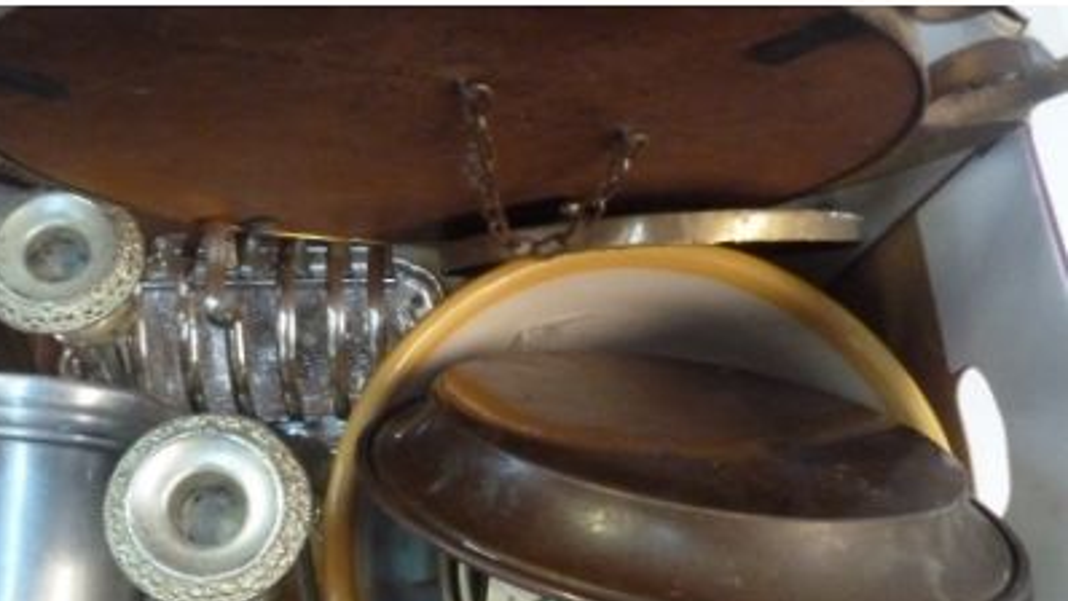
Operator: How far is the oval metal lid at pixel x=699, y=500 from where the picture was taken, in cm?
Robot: 57.6
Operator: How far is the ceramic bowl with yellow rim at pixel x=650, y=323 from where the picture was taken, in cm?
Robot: 71.0
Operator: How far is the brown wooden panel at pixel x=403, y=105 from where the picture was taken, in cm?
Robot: 60.0
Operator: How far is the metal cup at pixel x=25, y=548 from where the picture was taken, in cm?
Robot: 67.6
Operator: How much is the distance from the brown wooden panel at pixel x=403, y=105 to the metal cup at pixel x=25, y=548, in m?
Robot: 0.213
